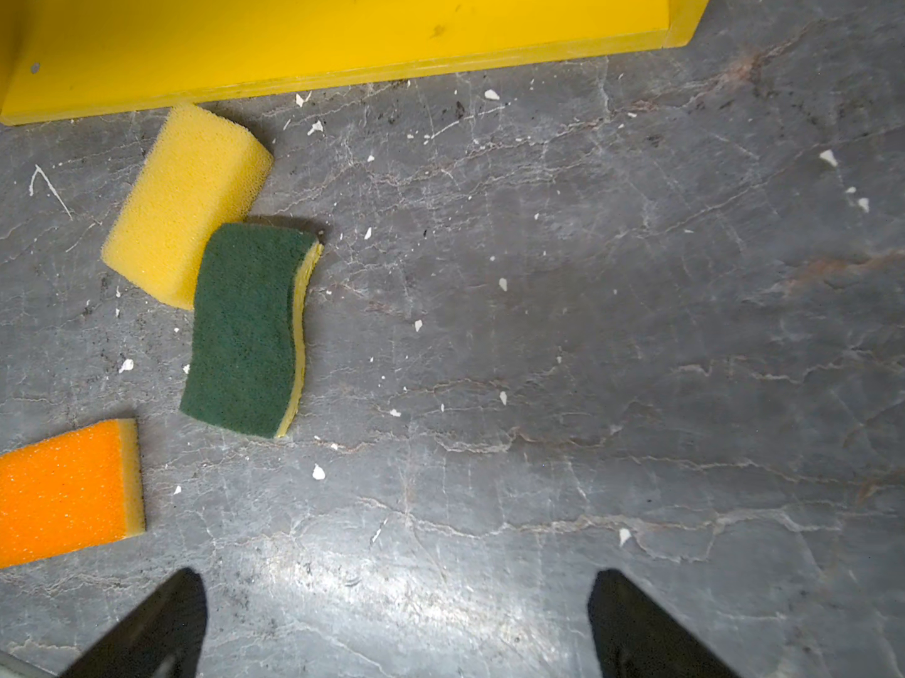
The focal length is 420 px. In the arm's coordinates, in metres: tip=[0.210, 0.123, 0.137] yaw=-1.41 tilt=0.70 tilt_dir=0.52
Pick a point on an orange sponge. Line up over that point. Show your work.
Orange sponge: at (59, 489)
Spot straight below the gripper: (465, 496)
Gap right in the picture: about -0.254 m
Gap up in the picture: about -0.002 m
Picture right, in the arm's axes = (cos(yaw), sin(yaw)) = (cos(-1.41), sin(-1.41)) = (0.160, -0.987)
Picture up, in the arm's axes = (-sin(yaw), cos(yaw)) = (0.987, 0.160)
Move = gap right * picture right + gap up * picture up = -0.254 * (0.160, -0.987) + (-0.002) * (0.987, 0.160) = (-0.043, 0.250) m
Target = tip + move = (0.210, 0.123) + (-0.043, 0.250) = (0.167, 0.373) m
Length of the move = sqrt((-0.043)^2 + 0.250^2) = 0.254 m
Lined up before the move (within 0.02 m)? 0.254 >= 0.02, so no
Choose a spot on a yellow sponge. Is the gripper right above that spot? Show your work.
Yellow sponge: at (206, 170)
Spot straight below the gripper: (465, 496)
Gap right in the picture: about -0.152 m
Gap up in the picture: about 0.182 m
Picture right, in the arm's axes = (cos(yaw), sin(yaw)) = (cos(-1.41), sin(-1.41)) = (0.160, -0.987)
Picture up, in the arm's axes = (-sin(yaw), cos(yaw)) = (0.987, 0.160)
Move = gap right * picture right + gap up * picture up = -0.152 * (0.160, -0.987) + 0.182 * (0.987, 0.160) = (0.155, 0.179) m
Target = tip + move = (0.210, 0.123) + (0.155, 0.179) = (0.365, 0.302) m
Length of the move = sqrt(0.155^2 + 0.179^2) = 0.237 m
Lined up (within 0.02 m)? 0.237 >= 0.02, so no
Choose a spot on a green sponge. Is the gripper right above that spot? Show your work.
Green sponge: at (243, 389)
Spot straight below the gripper: (465, 496)
Gap right in the picture: about -0.118 m
Gap up in the picture: about 0.053 m
Picture right, in the arm's axes = (cos(yaw), sin(yaw)) = (cos(-1.41), sin(-1.41)) = (0.160, -0.987)
Picture up, in the arm's axes = (-sin(yaw), cos(yaw)) = (0.987, 0.160)
Move = gap right * picture right + gap up * picture up = -0.118 * (0.160, -0.987) + 0.053 * (0.987, 0.160) = (0.033, 0.125) m
Target = tip + move = (0.210, 0.123) + (0.033, 0.125) = (0.243, 0.248) m
Length of the move = sqrt(0.033^2 + 0.125^2) = 0.129 m
Lined up (within 0.02 m)? 0.129 >= 0.02, so no
